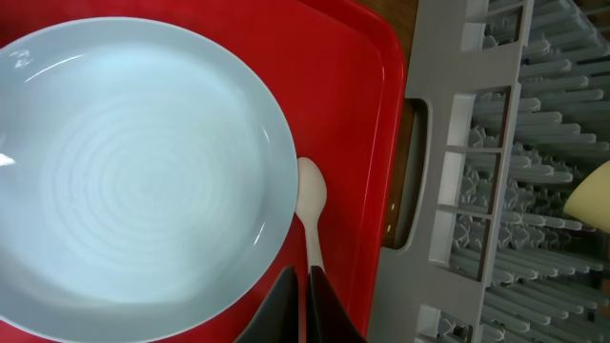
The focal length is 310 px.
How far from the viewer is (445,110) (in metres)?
0.274

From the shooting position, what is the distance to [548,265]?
388mm

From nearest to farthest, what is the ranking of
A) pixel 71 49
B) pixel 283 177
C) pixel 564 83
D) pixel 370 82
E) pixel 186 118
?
pixel 71 49
pixel 186 118
pixel 283 177
pixel 370 82
pixel 564 83

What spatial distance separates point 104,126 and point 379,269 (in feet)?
0.866

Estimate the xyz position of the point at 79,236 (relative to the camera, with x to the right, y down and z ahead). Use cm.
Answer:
(-12.8, 3.7, 17.3)

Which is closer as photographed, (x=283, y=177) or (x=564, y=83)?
(x=283, y=177)

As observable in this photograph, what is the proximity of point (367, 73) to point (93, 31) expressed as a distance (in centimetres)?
20.7

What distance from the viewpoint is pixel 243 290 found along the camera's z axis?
20.9 centimetres

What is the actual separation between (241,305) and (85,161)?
144mm

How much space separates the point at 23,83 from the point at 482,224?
316mm

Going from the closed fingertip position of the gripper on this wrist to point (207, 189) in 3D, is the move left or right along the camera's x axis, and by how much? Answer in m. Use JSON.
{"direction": "left", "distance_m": 0.066}

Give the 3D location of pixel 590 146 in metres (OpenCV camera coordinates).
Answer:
(0.374, -0.034, 0.401)

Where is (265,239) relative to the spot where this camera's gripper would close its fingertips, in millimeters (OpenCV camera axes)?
(-28, 15, 129)

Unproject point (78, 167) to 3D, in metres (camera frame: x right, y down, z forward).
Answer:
(-0.127, -0.003, 0.171)

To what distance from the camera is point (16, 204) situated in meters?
0.158

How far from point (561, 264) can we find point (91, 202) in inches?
20.34

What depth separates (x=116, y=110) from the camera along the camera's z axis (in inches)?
7.01

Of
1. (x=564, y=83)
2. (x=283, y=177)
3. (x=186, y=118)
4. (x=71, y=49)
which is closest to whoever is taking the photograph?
(x=71, y=49)

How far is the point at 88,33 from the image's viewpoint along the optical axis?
0.518ft

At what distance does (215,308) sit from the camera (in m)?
0.202

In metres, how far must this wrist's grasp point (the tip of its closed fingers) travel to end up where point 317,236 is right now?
0.167

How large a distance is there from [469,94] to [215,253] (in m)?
0.242

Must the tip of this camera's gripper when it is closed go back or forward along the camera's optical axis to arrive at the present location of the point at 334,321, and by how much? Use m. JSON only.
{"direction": "back", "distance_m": 0.033}

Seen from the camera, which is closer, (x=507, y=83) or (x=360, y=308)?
(x=507, y=83)

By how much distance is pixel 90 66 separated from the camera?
0.167 meters

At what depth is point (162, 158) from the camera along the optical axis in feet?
0.634
